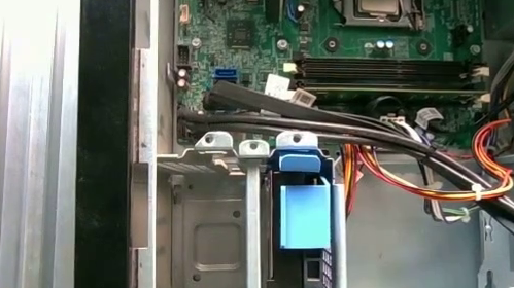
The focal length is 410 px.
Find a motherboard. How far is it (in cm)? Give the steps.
Location: (351, 6)
Opposite edges: (178, 20), (481, 20)
Span in pixels = 481 - 178 = 303 px
True span ≈ 24.4 cm
Distance from the camera = focal length × true span / span in pixels = 410 × 24.4 / 303 = 33.0 cm
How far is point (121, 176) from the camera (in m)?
0.145
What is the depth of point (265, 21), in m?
0.316
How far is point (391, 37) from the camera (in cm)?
32.4
